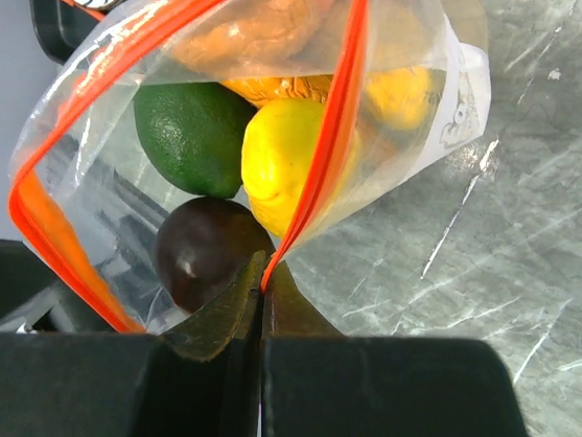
Say the depth of the point at (143, 248). In cm, please. Number only.
49.6

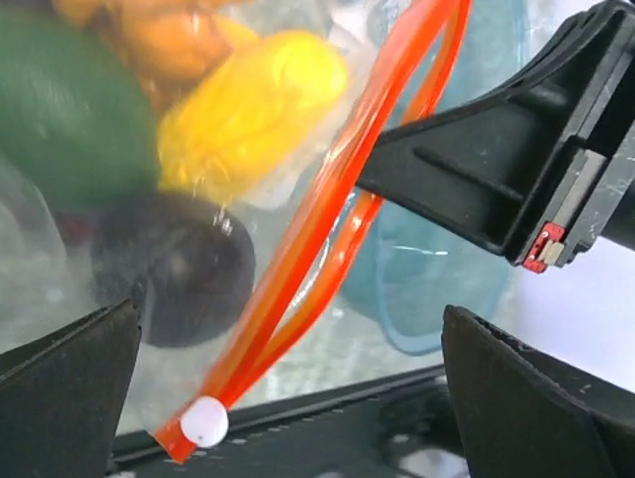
Say the depth of the point at (247, 475). In cm, please. Number only.
42.4

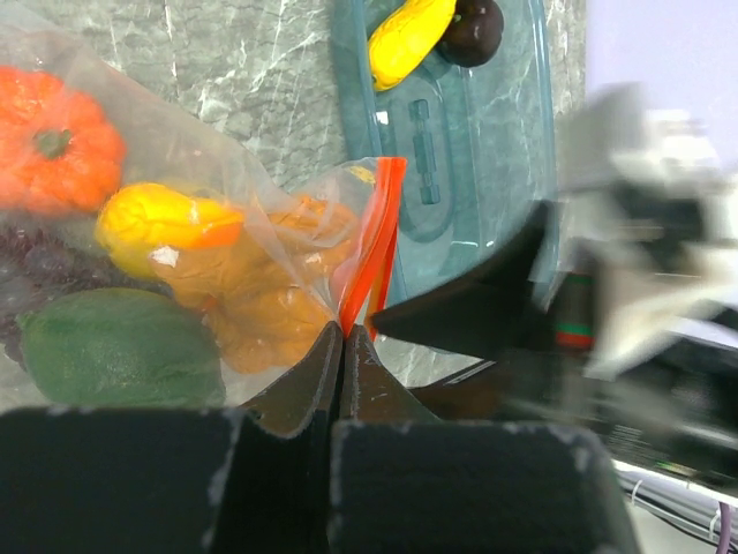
Say the depth of the point at (447, 194). In cm, please. Number only.
49.9

